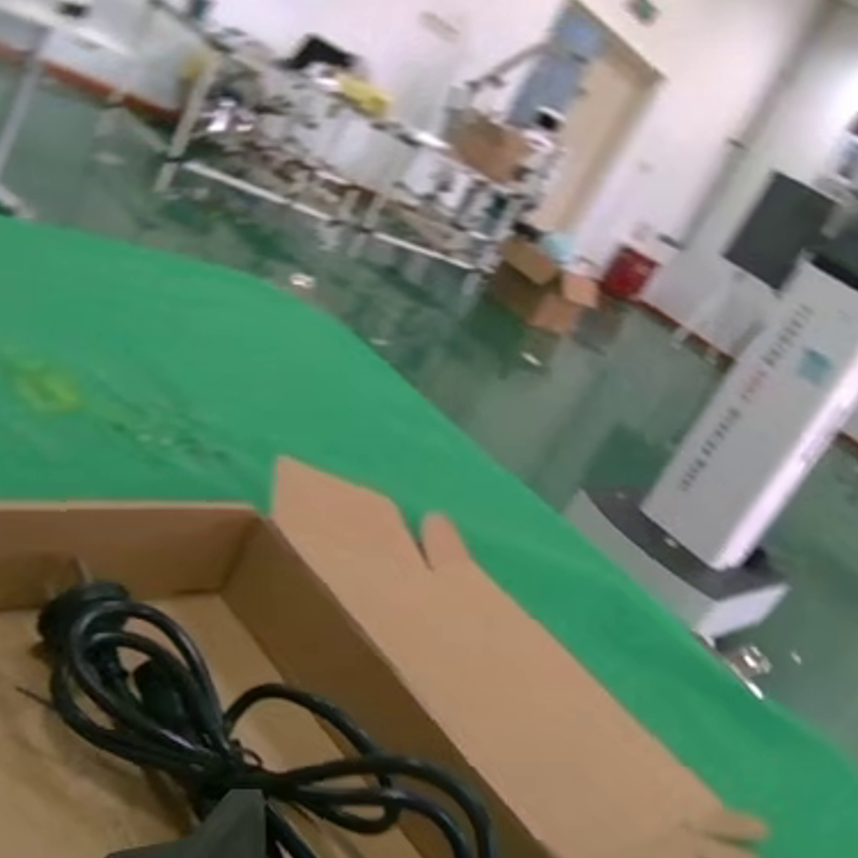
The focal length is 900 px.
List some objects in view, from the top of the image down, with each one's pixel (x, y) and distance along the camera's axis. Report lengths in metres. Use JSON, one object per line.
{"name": "brown cardboard box", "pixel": [498, 152], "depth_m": 5.239}
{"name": "brown cardboard box", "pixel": [528, 283], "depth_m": 5.653}

